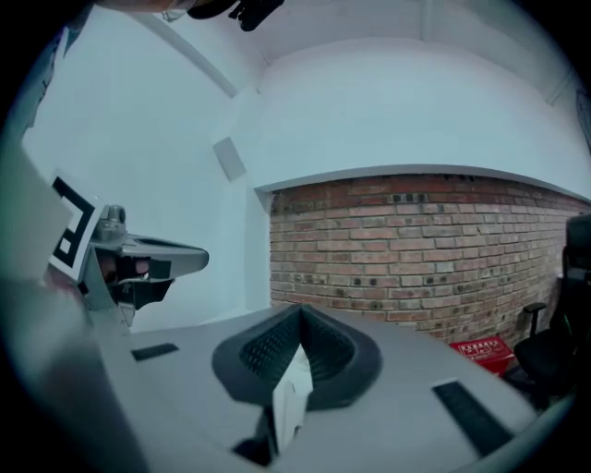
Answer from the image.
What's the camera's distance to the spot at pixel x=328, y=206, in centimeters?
~74.1 centimeters

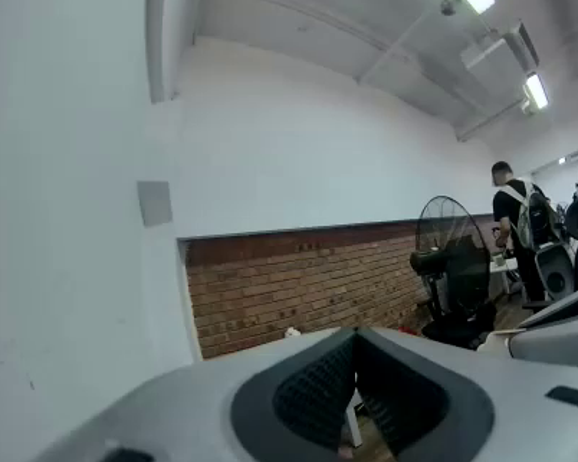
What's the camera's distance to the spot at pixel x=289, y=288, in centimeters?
~142.6 centimeters

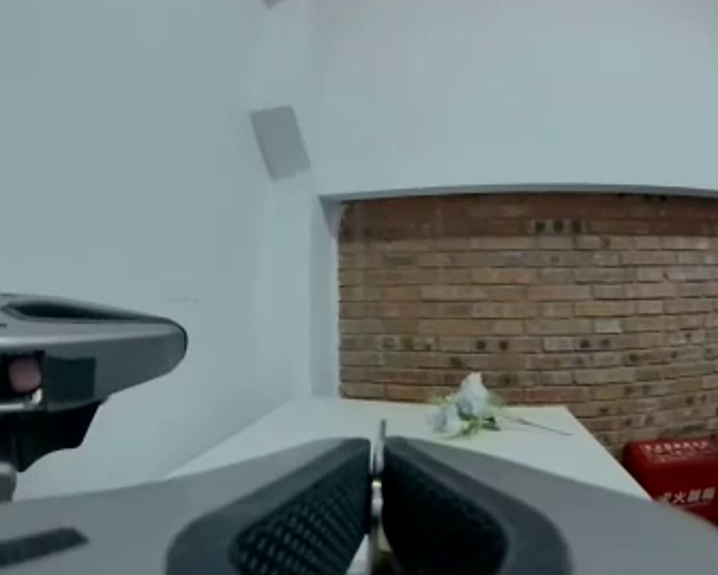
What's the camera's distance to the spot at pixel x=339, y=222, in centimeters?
~120.3 centimeters

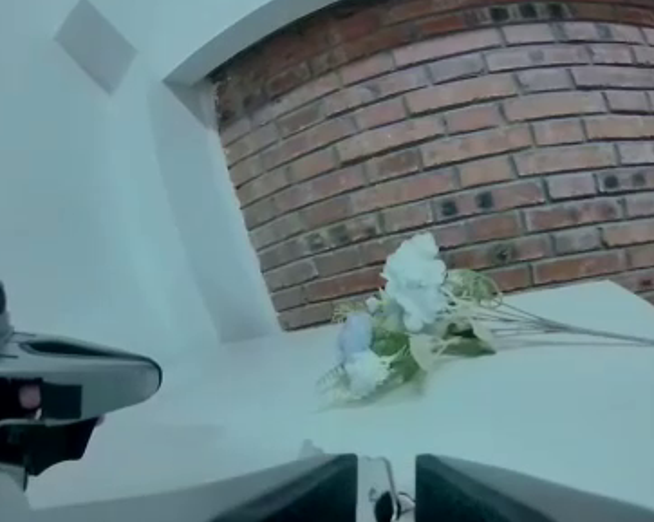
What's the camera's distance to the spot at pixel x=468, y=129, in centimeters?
~51.3 centimeters

